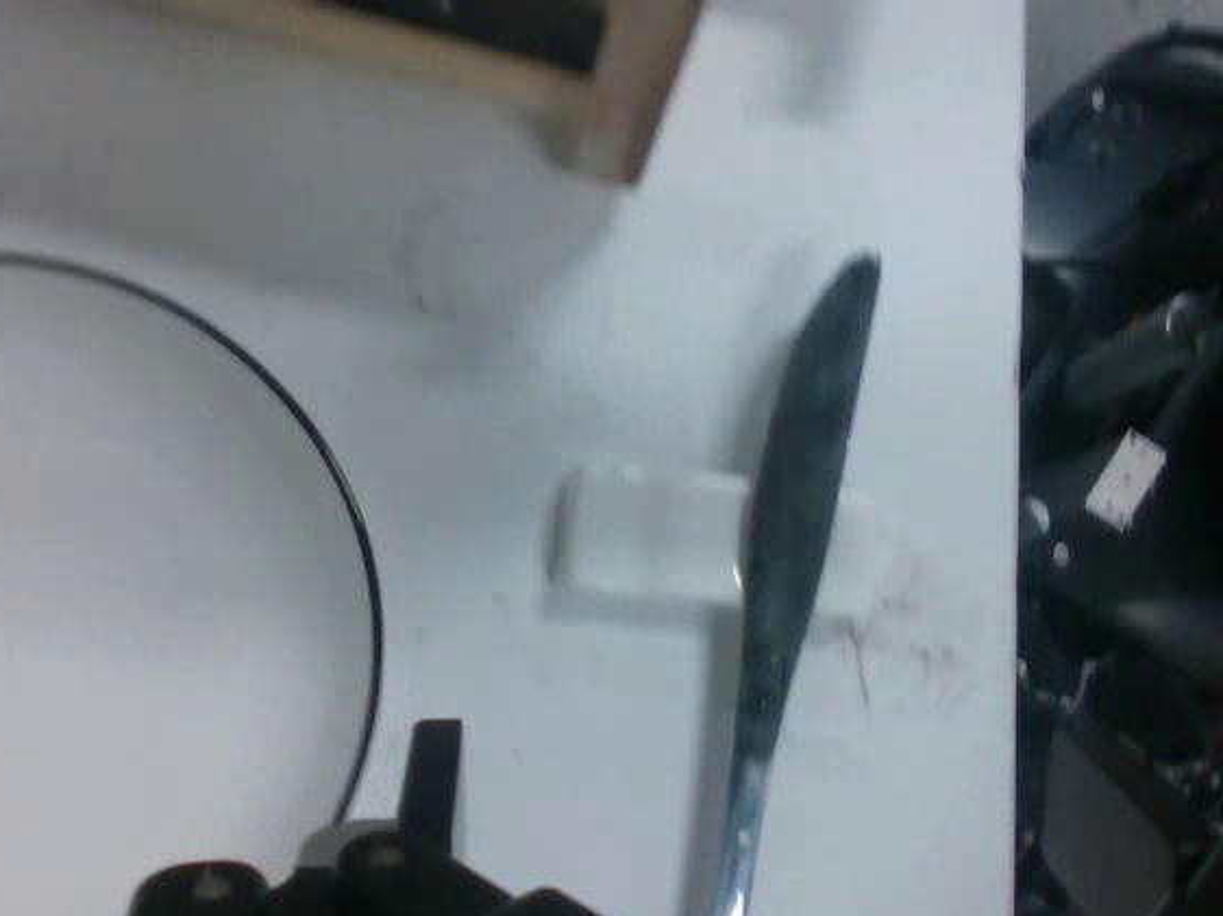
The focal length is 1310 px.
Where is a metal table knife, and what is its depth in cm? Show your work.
Pixel: (810, 429)
Edges: (745, 604), (811, 617)
Size in the image = sqrt((811 - 745)^2 + (617 - 604)^2) = 67 px
True size: about 1.5 cm
Distance = focal length * true size / size in the image = 1310 * 1.5 / 67 = 29.3 cm
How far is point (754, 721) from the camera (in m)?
0.298
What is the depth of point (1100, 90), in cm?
71.7
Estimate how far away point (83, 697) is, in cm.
30.0
